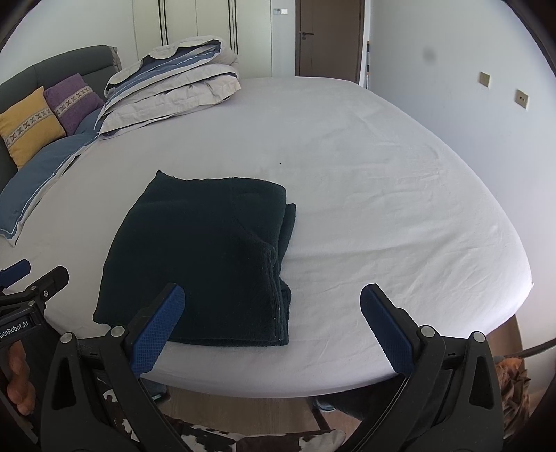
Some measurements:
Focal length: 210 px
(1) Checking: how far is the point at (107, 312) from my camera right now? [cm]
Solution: Estimated at 18.6 centimeters.
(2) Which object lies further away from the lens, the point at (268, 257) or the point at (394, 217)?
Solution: the point at (394, 217)
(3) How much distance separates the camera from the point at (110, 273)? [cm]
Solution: I'd say 21.9 centimeters.
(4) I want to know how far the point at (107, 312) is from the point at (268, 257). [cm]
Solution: 20.9 centimeters or so.
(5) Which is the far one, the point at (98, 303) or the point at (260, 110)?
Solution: The point at (260, 110) is further away.
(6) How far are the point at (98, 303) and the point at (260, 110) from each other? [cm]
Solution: My estimate is 74.5 centimeters.
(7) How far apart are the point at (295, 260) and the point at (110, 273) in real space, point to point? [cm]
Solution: I'd say 24.8 centimeters.
